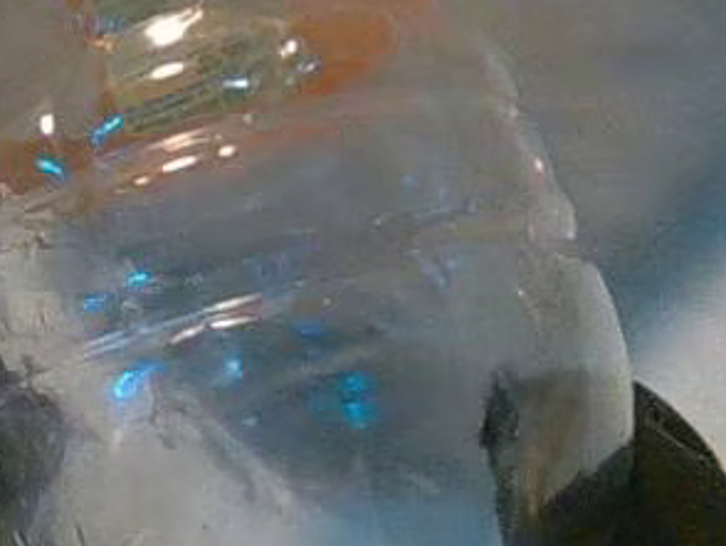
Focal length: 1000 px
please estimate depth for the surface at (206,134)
The estimated depth of the surface at (206,134) from the camera is 6.6 cm.

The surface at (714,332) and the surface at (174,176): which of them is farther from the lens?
Seen from the camera, of the surface at (714,332) and the surface at (174,176) the further one is the surface at (714,332).

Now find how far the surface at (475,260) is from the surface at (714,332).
Measured in 3D, the distance from the surface at (714,332) to the surface at (475,260) is 25.6 cm.

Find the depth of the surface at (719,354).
From the lens, the surface at (719,354) is about 30.2 cm away.

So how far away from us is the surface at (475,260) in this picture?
The surface at (475,260) sits 7.0 cm from the camera.

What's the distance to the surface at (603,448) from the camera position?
Measured from the camera, the surface at (603,448) is 7.4 cm away.

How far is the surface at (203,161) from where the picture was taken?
Relative to the camera, the surface at (203,161) sits at a depth of 6.6 cm.

